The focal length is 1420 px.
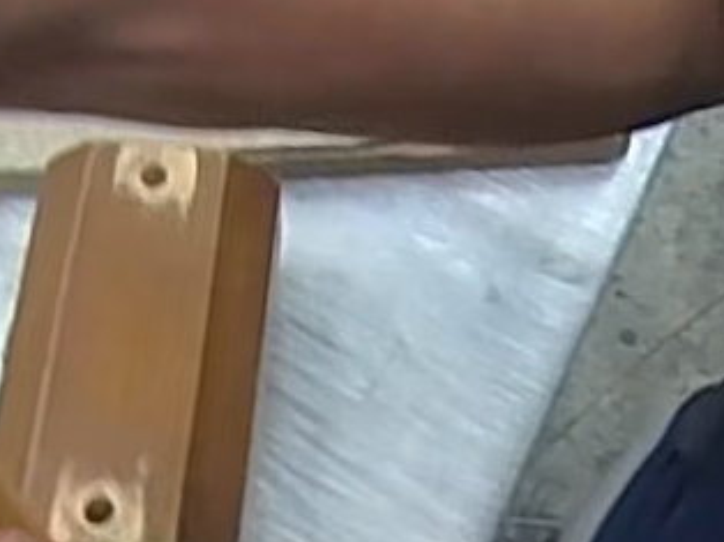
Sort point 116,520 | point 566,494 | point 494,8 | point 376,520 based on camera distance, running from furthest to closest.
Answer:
point 566,494 > point 376,520 > point 116,520 > point 494,8

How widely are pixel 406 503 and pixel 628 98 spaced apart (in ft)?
1.077

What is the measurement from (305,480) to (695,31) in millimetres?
350

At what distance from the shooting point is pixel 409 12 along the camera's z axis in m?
0.279

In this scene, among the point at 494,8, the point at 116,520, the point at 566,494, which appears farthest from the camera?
the point at 566,494

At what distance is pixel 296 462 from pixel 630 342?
0.920 m

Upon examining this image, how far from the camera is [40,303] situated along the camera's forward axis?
0.559 meters

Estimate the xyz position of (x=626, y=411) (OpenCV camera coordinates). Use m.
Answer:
(0.275, 0.146, 1.467)

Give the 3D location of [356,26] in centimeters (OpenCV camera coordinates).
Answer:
(-0.1, -4.7, 27.1)

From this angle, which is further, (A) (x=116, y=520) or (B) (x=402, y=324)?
(B) (x=402, y=324)

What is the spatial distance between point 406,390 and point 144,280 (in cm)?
15.1

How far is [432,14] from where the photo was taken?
285mm

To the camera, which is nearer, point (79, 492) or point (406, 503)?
point (79, 492)

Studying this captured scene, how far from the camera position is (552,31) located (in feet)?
1.026

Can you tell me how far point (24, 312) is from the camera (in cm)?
56.6

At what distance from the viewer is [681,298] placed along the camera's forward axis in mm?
1536

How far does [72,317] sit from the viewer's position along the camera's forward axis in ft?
1.803

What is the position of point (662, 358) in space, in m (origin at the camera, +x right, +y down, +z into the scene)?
(0.321, 0.094, 1.499)

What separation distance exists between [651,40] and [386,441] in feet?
1.138

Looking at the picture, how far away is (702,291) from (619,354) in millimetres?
130

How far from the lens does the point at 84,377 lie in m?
0.544

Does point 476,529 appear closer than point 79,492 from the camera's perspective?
No

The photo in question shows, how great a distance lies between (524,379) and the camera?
0.657m
